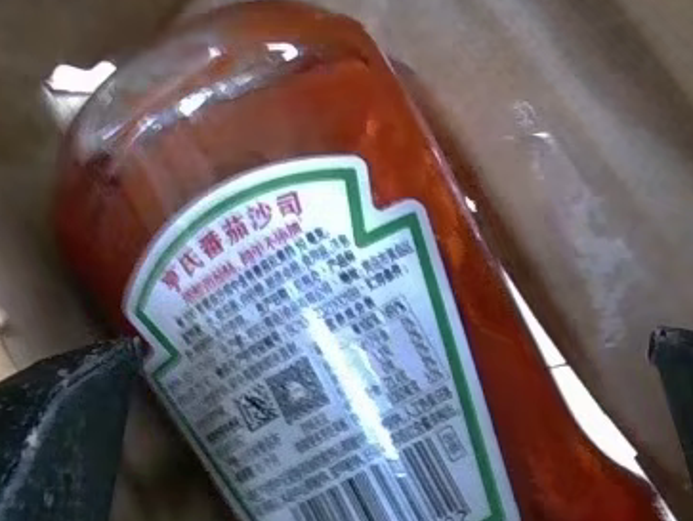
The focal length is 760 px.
- Based on this photo, what's the distance between the bottle at pixel <331, 458> and point <445, 357> (cm)?
- 1.9 centimeters
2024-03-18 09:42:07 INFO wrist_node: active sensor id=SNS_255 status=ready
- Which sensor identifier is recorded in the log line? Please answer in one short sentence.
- The recorded sensor identifier is SNS_255.
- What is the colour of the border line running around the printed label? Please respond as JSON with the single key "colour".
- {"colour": "green"}
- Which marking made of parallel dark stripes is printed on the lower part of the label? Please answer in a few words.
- A barcode
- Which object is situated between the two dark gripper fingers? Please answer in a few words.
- A bottle of red sauce
